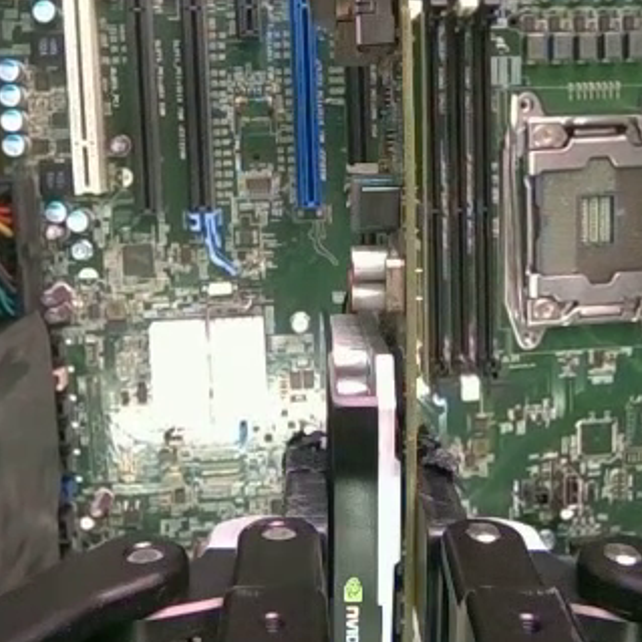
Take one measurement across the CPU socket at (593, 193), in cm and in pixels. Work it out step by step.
True size: about 8.4 cm
Endpoints: (592, 116), (595, 323)
Size in the image = sqrt((595 - 592)^2 + (323 - 116)^2) = 207 px
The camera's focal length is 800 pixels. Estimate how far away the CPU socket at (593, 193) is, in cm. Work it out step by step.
Distance = focal length * true size / size in the image = 800 * 8.4 / 207 = 32.5 cm
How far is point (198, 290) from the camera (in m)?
0.309
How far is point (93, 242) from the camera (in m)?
0.303
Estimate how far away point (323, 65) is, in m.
0.304
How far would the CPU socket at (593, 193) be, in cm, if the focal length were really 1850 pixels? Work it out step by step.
Distance = focal length * true size / size in the image = 1850 * 8.4 / 207 = 75.1 cm
